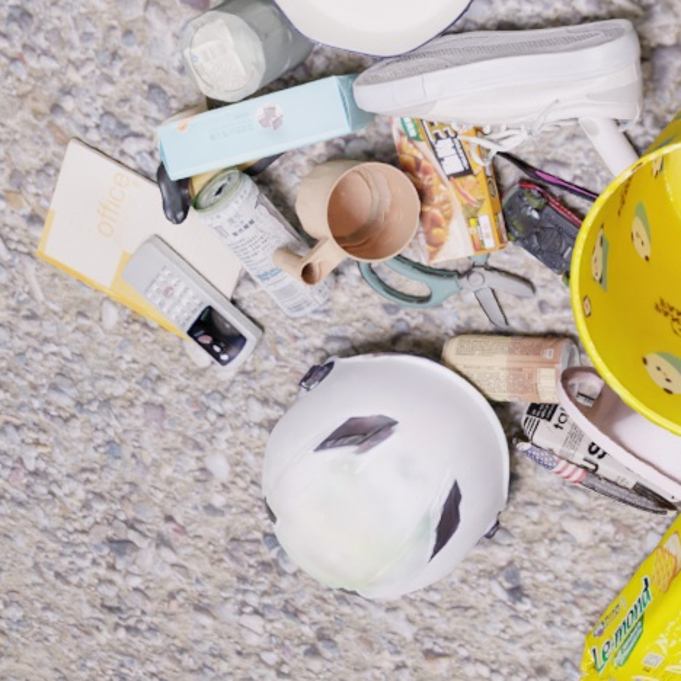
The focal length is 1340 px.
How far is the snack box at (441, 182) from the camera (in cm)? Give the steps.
Opposite edges: (433, 122), (463, 259)
Physical size ~ 12.1 cm
Size in the image = sqrt((463 - 433)**2 + (259 - 122)**2) = 140 px
Distance = focal length * physical size / size in the image = 1340 * 12.1 / 140 = 115.8 cm
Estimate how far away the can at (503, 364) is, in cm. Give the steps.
Opposite edges: (441, 353), (582, 357)
Physical size ~ 12.7 cm
Size in the image = sqrt((582 - 441)**2 + (357 - 353)**2) = 141 px
Distance = focal length * physical size / size in the image = 1340 * 12.7 / 141 = 120.7 cm
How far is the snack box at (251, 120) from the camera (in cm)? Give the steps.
Opposite edges: (159, 156), (355, 102)
Physical size ~ 17.5 cm
Size in the image = sqrt((355 - 159)**2 + (156 - 102)**2) = 203 px
Distance = focal length * physical size / size in the image = 1340 * 17.5 / 203 = 115.5 cm
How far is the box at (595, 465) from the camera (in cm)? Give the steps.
Opposite edges: (527, 404), (655, 514)
Physical size ~ 15.2 cm
Size in the image = sqrt((655 - 527)**2 + (514 - 404)**2) = 169 px
Distance = focal length * physical size / size in the image = 1340 * 15.2 / 169 = 120.5 cm
